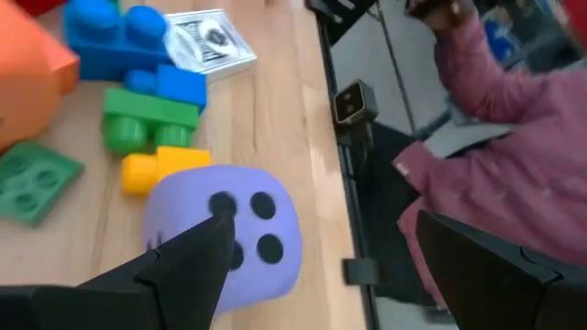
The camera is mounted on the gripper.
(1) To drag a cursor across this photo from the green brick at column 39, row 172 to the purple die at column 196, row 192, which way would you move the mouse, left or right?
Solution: right
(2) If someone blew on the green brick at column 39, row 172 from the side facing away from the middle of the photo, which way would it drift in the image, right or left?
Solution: right
